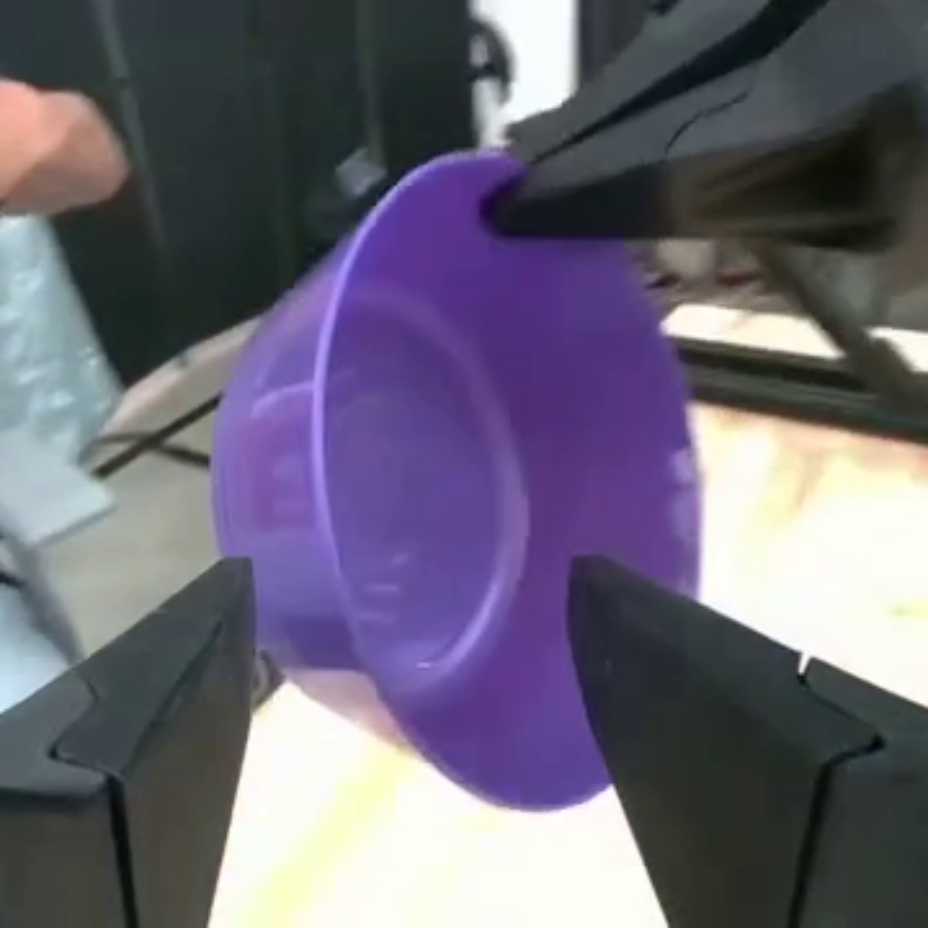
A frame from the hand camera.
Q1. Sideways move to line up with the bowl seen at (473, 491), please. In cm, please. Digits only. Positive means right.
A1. 1.7

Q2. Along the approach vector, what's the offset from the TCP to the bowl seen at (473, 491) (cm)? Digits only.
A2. 8.2

